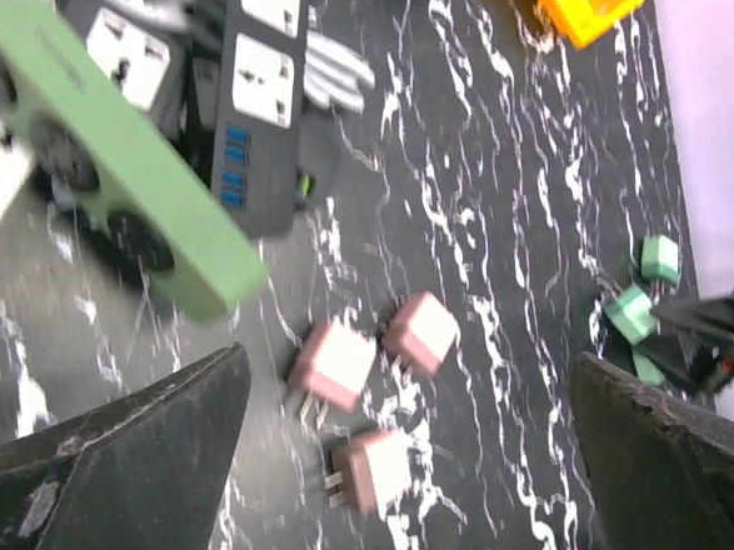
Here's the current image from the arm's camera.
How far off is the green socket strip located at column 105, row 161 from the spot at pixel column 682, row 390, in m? 0.557 m
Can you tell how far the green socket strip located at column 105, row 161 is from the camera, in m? 0.227 m
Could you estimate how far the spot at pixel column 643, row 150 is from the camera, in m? 0.618 m
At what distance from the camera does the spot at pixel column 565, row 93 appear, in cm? 53.9 cm
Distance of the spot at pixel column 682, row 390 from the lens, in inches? 21.0 in
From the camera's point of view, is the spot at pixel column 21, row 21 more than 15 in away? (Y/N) N
